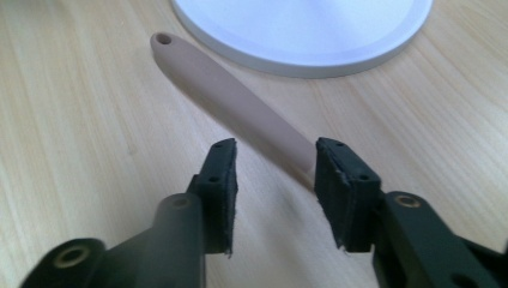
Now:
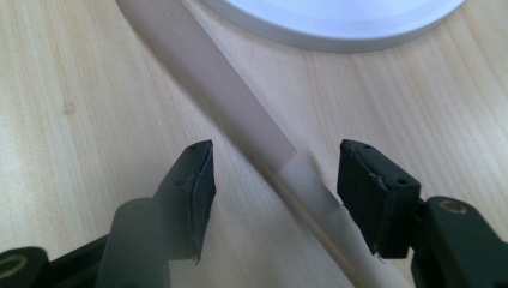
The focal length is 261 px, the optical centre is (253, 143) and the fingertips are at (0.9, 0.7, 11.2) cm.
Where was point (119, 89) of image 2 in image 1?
[168, 129]
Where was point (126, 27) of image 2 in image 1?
[168, 82]
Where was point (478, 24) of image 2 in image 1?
[438, 40]
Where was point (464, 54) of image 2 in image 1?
[433, 63]
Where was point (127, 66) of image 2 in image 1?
[173, 111]
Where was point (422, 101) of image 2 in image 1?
[410, 103]
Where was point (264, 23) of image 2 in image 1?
[274, 63]
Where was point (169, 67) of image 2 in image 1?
[206, 107]
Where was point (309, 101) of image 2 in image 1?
[320, 116]
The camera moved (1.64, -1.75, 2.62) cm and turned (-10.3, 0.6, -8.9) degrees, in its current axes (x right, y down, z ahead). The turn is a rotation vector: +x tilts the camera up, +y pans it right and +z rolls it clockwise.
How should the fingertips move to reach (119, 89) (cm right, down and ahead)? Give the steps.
Match in image 1: (168, 129)
Lens distortion: small
With the camera's turn undone = (168, 129) rotated by (10.3, -0.6, 8.9) degrees = (169, 67)
Disparity in x = 169 - 119 = 50 px
Pixels from centre = 169 - 253 = -84 px
Depth = (focal length · move right - pixels from centre · move ahead) / disparity = (261 · 1.64 - (-84) · 2.62) / 50 = (428.04 - (-220.08)) / 50 = 648.12 / 50 = 13.0 cm
Right of the camera = (x - centre x) · depth / focal length = (119 - 253) · 13.0 / 261 = -6.7 cm
Down from the camera = (y - centre y) · depth / focal length = (89 - 143) · 13.0 / 261 = -2.7 cm
From the fingertips = (right, down, depth) - fingertips = (-6.7, -2.7, 13.0) - (0.9, 0.7, 11.2) = (-7.6, -3.4, 1.8) cm
Is that point where the fingertips would close? no
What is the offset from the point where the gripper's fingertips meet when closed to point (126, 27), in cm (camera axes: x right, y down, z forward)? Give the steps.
Match in image 1: (168, 82)
Lens distortion: small
With the camera's turn undone = (168, 82) rotated by (10.3, -0.6, 8.9) degrees = (174, 16)
Disparity in x = 174 - 126 = 48 px
Pixels from centre = 174 - 253 = -79 px
Depth = (focal length · move right - pixels from centre · move ahead) / disparity = (261 · 1.64 - (-79) · 2.62) / 48 = (428.04 - (-206.98)) / 48 = 635.02 / 48 = 13.2 cm
Right of the camera = (x - centre x) · depth / focal length = (126 - 253) · 13.2 / 261 = -6.4 cm
Down from the camera = (y - centre y) · depth / focal length = (27 - 143) · 13.2 / 261 = -5.9 cm
From the fingertips = (right, down, depth) - fingertips = (-6.4, -5.9, 13.2) - (0.9, 0.7, 11.2) = (-7.3, -6.6, 2.0) cm
Is that point where the fingertips would close? no
